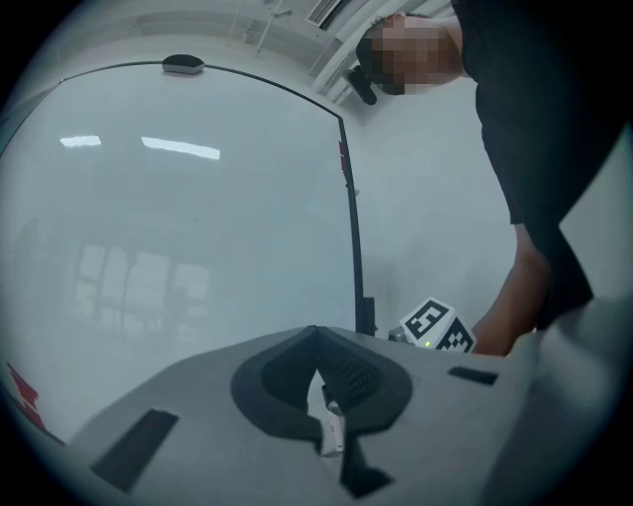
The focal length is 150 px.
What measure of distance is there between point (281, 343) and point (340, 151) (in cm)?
43.1

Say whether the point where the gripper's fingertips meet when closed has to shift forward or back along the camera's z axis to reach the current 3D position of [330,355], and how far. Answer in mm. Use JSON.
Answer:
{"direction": "back", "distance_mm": 23}

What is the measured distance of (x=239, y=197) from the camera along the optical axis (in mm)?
199

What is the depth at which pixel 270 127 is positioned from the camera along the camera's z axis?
254 mm

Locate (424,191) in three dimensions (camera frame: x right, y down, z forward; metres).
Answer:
(0.590, -0.335, 0.671)

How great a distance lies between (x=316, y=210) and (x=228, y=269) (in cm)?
17.6

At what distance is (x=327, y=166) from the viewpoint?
0.31m

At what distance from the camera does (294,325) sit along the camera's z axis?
0.20m

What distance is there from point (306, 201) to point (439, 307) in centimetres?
25.8

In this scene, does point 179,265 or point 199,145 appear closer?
point 179,265

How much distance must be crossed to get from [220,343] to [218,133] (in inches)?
12.97

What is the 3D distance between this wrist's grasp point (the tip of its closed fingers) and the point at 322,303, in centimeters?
12.6

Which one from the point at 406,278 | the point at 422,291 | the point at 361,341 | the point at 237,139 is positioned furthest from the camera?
the point at 406,278

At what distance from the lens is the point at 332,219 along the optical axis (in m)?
0.28

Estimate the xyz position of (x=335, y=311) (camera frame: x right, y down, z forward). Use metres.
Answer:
(0.033, 0.099, 0.240)

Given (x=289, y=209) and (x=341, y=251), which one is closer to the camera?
(x=289, y=209)

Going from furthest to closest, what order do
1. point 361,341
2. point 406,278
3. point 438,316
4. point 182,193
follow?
point 406,278
point 182,193
point 438,316
point 361,341

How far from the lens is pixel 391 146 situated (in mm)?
869

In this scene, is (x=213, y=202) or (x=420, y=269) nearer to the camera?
(x=213, y=202)

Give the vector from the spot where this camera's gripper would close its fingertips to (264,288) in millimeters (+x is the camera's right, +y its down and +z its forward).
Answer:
(-77, -6, 83)

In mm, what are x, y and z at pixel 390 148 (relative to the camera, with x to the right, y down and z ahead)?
(530, -747, 875)

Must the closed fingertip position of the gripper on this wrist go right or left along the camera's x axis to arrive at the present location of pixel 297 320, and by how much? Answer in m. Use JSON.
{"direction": "left", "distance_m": 0.035}

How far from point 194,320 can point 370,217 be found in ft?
2.93

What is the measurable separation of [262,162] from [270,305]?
23.6 centimetres

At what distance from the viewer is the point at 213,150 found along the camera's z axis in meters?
0.19

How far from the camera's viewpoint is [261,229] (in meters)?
0.21

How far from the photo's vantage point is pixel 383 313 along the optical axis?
72.7 centimetres
